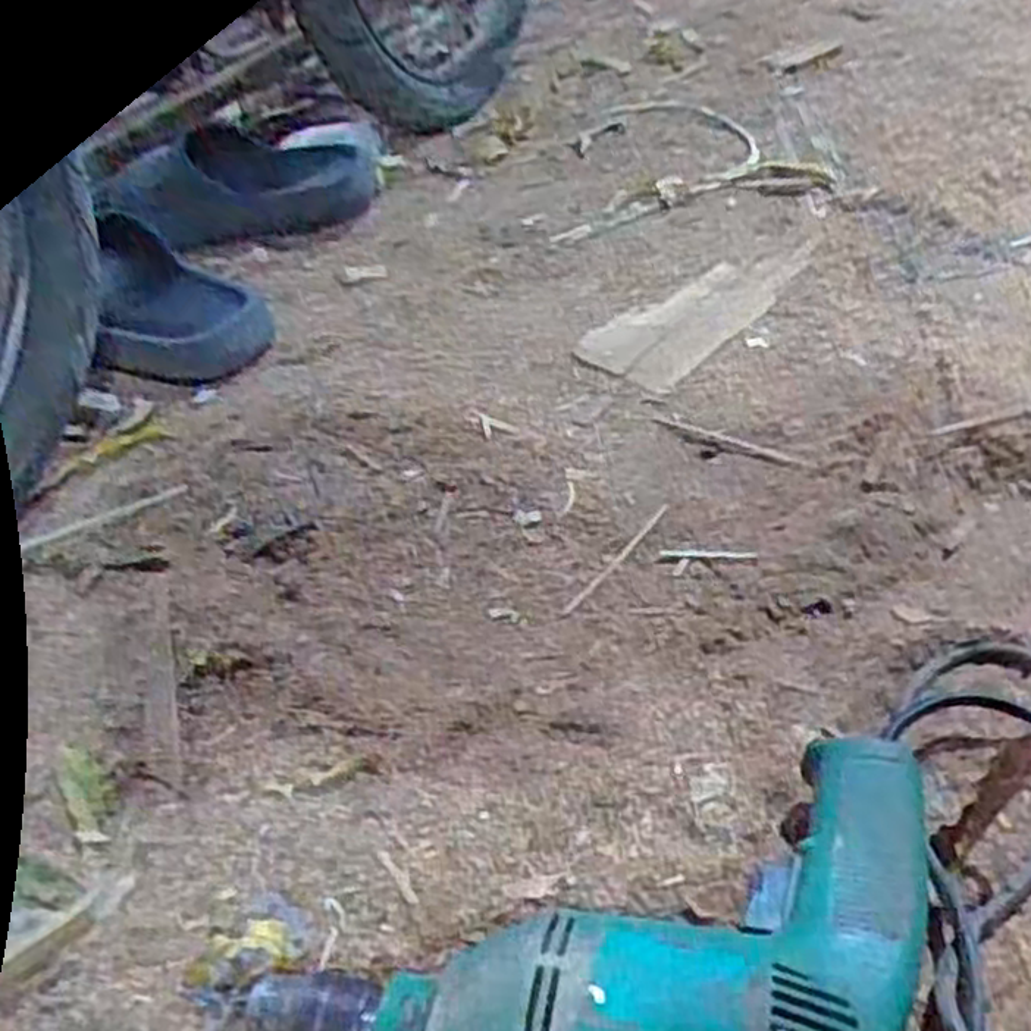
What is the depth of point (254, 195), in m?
0.92
